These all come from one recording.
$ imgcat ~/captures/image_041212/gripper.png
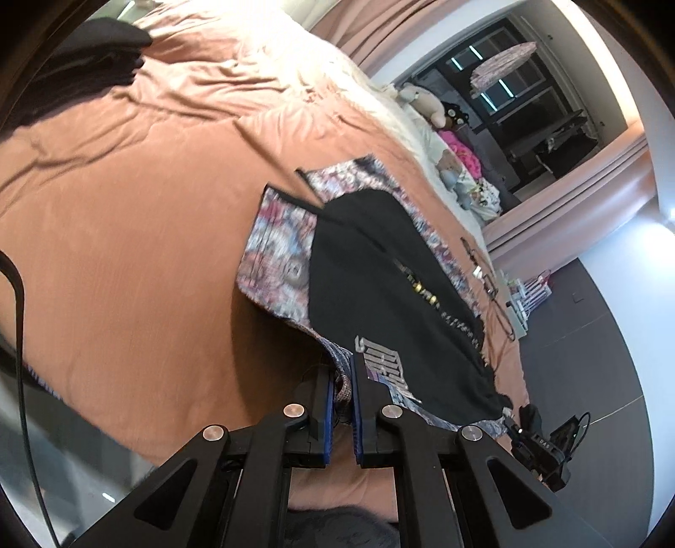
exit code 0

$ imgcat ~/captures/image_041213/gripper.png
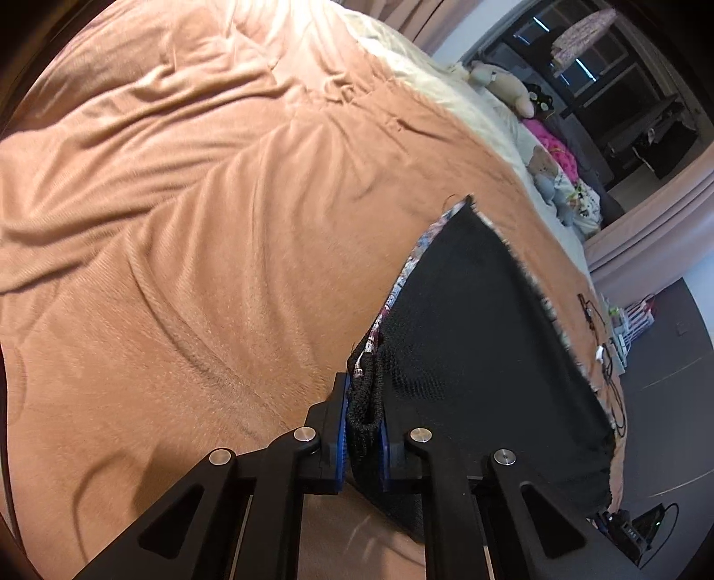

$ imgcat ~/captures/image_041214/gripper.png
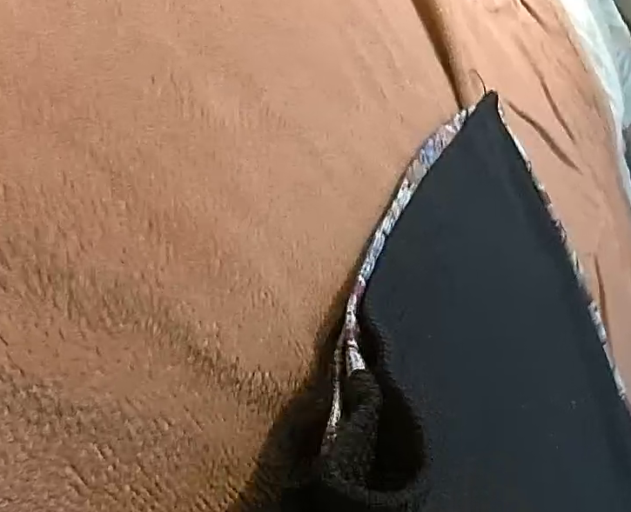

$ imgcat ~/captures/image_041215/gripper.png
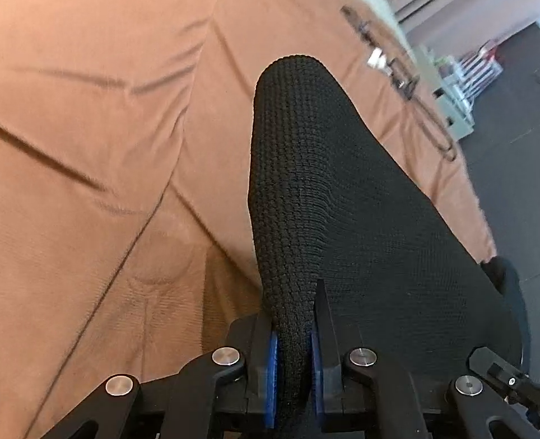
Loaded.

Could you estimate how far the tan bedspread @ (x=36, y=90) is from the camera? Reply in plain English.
It's roughly 18.4 cm from the lens.
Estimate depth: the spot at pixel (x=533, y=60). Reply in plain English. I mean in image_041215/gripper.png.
The spot at pixel (x=533, y=60) sits about 134.4 cm away.
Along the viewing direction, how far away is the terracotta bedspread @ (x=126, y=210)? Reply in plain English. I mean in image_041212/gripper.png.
Depth: 15.2 cm.
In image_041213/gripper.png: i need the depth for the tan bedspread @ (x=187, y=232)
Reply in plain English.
14.4 cm.
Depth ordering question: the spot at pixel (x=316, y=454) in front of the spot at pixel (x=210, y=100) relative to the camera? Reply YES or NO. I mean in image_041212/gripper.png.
YES
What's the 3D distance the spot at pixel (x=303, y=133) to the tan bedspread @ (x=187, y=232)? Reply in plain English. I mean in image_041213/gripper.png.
Looks like 16.8 cm.
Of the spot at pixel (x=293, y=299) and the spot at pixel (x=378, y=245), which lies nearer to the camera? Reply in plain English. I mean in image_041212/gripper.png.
The spot at pixel (x=293, y=299), I think.
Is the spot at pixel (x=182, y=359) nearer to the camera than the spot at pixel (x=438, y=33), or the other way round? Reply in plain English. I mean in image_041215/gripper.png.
The spot at pixel (x=182, y=359) is closest.
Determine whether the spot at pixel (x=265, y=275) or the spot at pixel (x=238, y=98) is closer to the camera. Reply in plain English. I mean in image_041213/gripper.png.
Closer: the spot at pixel (x=265, y=275)
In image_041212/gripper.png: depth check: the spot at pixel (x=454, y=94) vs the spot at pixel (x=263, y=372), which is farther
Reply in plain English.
It would be the spot at pixel (x=454, y=94).
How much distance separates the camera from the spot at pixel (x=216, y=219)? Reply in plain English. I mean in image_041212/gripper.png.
I'd estimate 21.8 cm.
